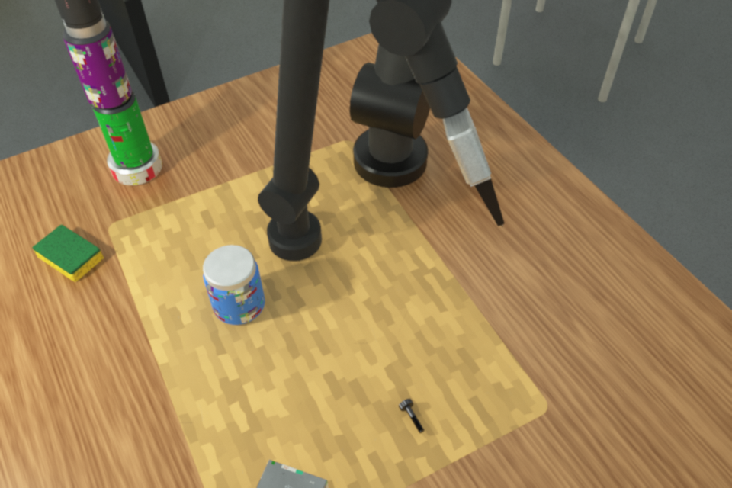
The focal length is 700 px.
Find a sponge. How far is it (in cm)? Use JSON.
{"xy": [68, 252], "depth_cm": 105.0}
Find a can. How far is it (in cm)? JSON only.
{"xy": [99, 69], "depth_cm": 99.6}
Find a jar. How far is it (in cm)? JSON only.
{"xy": [233, 284], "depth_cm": 92.2}
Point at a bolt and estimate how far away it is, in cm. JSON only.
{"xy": [407, 408], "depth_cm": 89.9}
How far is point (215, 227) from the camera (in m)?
1.11
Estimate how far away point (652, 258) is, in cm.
106.8
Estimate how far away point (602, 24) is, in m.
2.56
